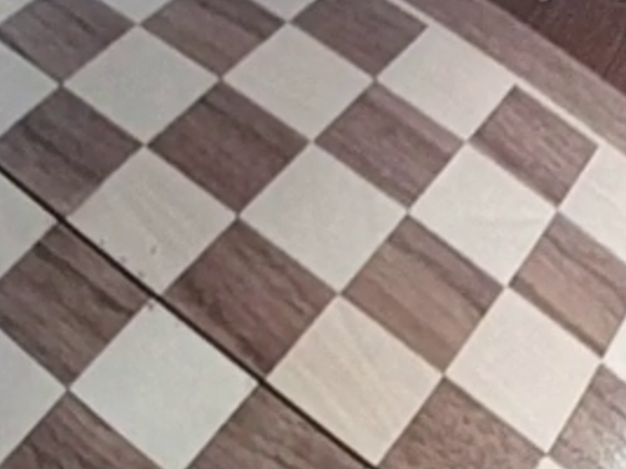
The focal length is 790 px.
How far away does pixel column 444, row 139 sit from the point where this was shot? 8.3in
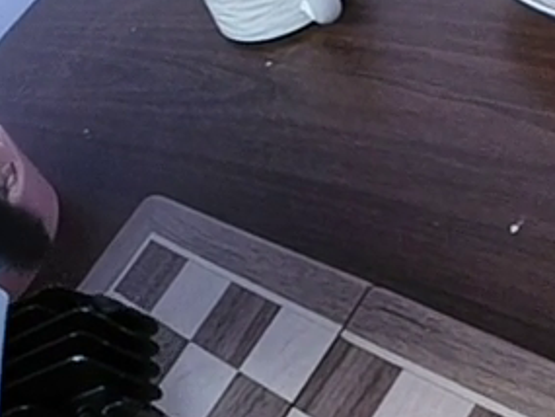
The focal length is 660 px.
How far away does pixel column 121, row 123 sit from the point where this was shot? 17.3in
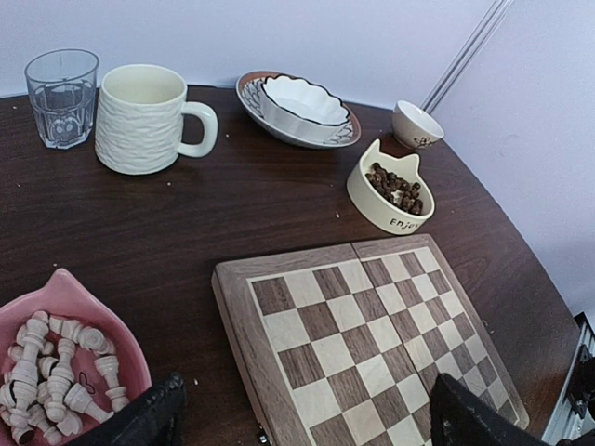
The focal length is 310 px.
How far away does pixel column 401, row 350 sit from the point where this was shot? 10.4in
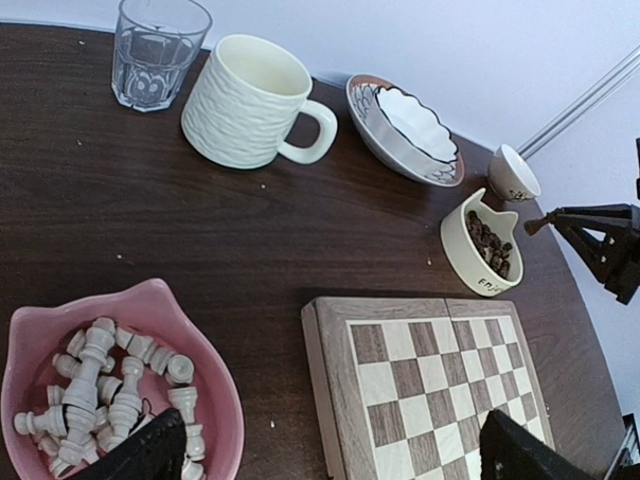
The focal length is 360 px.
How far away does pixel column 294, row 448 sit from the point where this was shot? 8.3in
